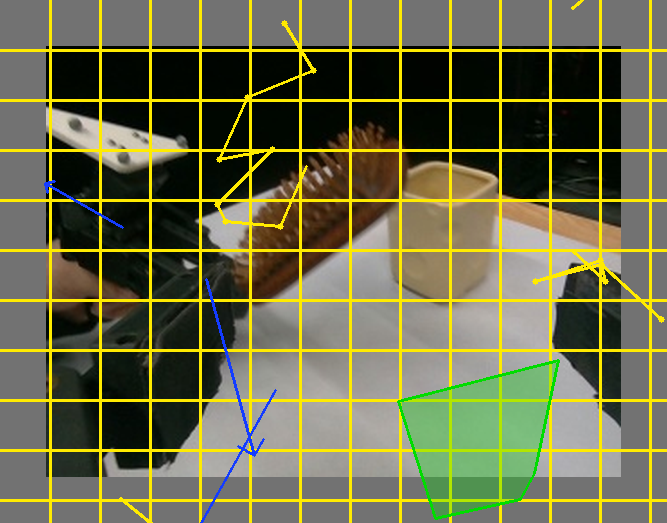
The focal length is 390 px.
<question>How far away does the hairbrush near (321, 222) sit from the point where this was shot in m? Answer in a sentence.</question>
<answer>In this image, the depth of the hairbrush near (321, 222) is roughly 0.203 m.</answer>
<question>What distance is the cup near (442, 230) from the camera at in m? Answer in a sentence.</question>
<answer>The distance from the camera to the cup near (442, 230) is 0.322 m.</answer>
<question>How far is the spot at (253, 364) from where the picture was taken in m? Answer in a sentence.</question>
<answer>The spot at (253, 364) has a depth from the camera of 0.343 m.</answer>
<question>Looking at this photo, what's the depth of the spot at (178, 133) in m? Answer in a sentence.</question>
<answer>In this image, the depth of the spot at (178, 133) is roughly 1.156 m.</answer>
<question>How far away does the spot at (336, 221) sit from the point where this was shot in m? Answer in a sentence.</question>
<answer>The distance between the lens and the spot at (336, 221) is 0.201 m.</answer>
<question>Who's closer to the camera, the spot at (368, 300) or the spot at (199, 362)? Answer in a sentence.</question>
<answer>Out of the spot at (368, 300) and the spot at (199, 362), closest to the camera is the spot at (199, 362).</answer>
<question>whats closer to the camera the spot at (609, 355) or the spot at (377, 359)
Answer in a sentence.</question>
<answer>Of the spot at (609, 355) and the spot at (377, 359), the shallower in depth is the spot at (609, 355).</answer>
